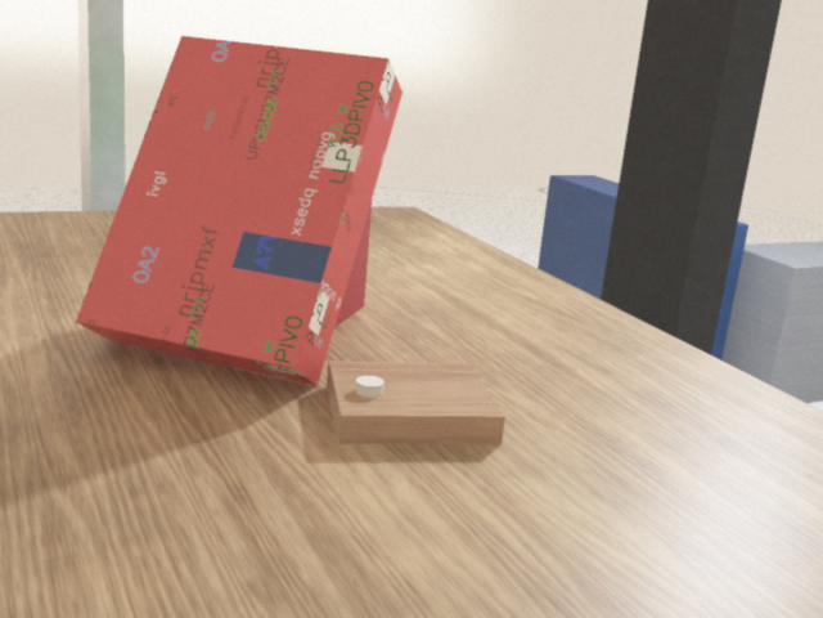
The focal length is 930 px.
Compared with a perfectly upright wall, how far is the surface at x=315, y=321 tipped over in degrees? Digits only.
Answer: 2
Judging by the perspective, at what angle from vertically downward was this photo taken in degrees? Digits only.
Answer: 72
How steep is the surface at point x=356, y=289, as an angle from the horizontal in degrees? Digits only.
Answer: 90
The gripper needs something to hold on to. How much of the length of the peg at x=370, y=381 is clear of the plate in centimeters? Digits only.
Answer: 0.7
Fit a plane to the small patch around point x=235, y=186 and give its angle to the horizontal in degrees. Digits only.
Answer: 56
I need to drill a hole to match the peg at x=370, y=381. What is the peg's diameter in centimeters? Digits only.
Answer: 1.7
